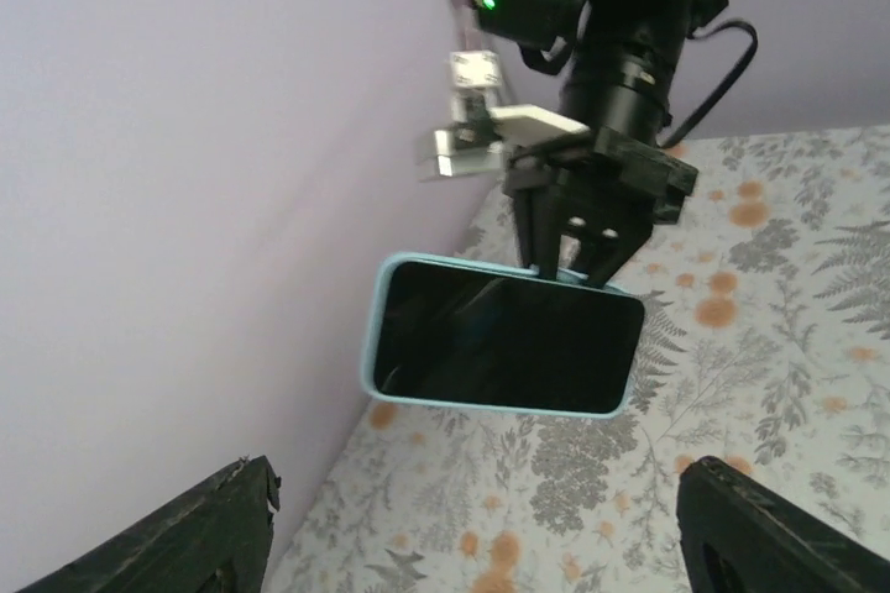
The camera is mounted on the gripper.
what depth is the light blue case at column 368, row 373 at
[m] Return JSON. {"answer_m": 0.260}
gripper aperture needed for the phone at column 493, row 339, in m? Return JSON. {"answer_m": 0.074}
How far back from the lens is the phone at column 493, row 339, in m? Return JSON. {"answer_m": 0.273}
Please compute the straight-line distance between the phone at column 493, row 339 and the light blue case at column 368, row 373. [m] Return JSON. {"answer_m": 0.065}
